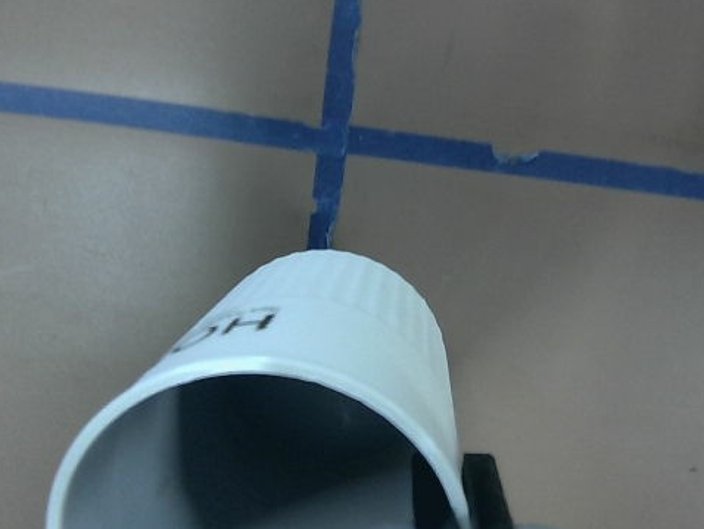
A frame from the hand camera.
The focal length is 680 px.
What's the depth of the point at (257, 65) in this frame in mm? Estimated at 228 mm.
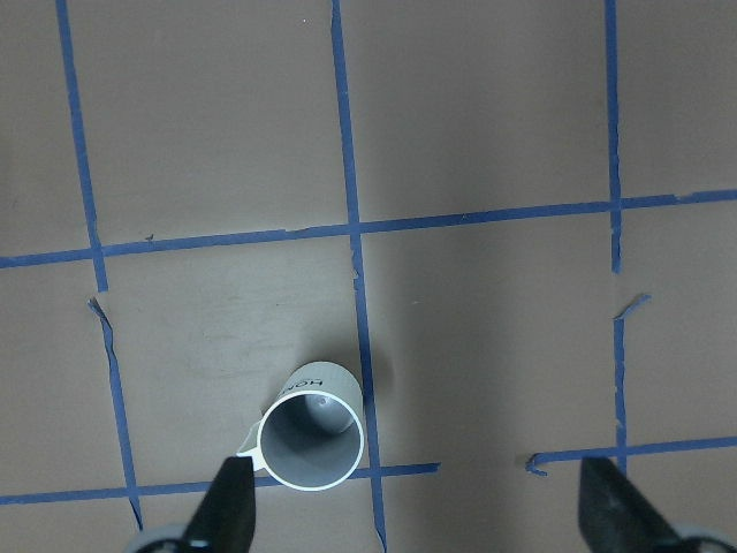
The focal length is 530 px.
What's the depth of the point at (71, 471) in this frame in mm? Estimated at 521 mm.
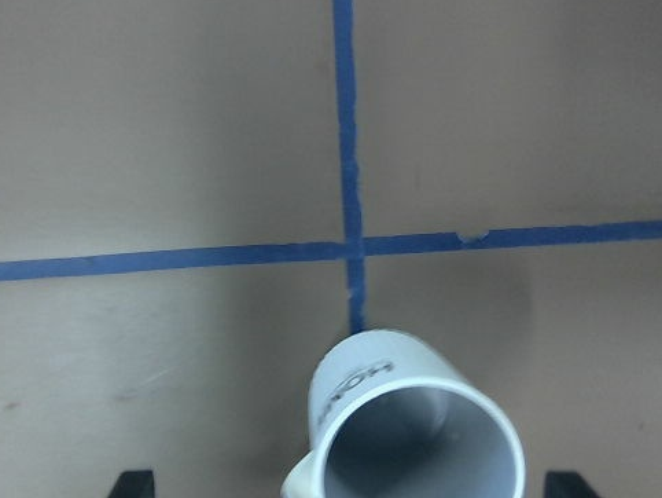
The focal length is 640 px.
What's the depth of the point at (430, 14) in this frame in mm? Estimated at 325 mm.
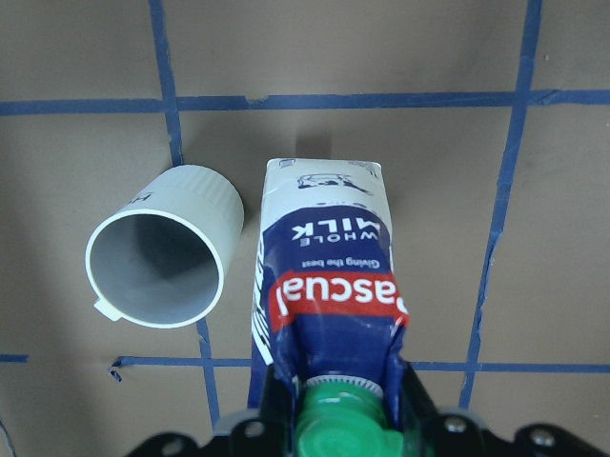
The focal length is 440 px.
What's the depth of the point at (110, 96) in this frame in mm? Estimated at 317 mm.
